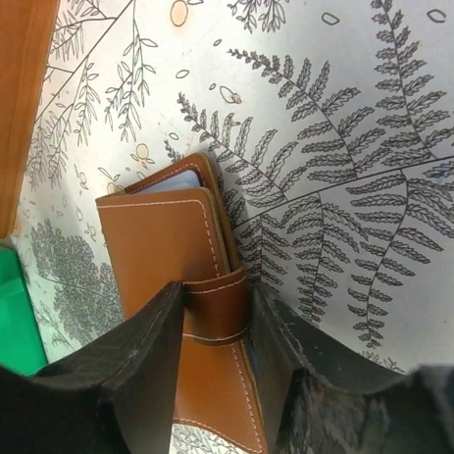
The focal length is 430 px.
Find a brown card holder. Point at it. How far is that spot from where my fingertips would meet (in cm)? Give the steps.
Where the fingertips would meet: at (218, 292), depth: about 14.9 cm
Brown card holder: at (166, 227), depth: about 15.3 cm
Ahead = object depth - fingertip depth = 15.3 - 14.9 = 0.4 cm
Right of the fingertips: about -1.9 cm
Down from the fingertips: about -2.3 cm
Straight-line distance = sqrt(ahead^2 + right^2 + down^2) = sqrt(0.4^2 + (-1.9)^2 + (-2.3)^2) = 3.0 cm
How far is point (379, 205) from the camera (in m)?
0.112
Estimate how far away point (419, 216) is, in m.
0.106
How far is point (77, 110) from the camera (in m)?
0.201
